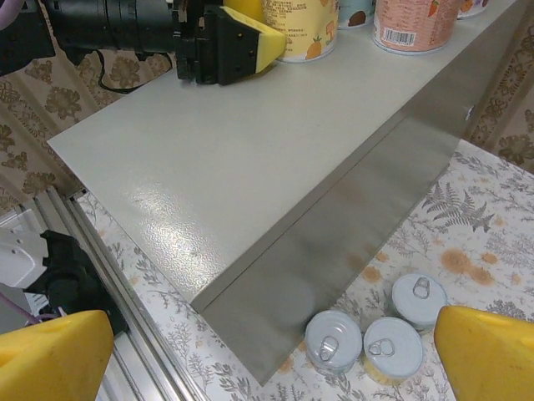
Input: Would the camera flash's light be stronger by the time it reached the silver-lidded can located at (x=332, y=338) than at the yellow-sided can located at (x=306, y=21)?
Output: no
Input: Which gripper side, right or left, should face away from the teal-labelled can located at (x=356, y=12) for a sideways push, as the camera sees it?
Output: left
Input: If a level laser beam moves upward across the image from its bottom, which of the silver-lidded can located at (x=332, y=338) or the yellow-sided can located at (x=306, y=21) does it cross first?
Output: the silver-lidded can
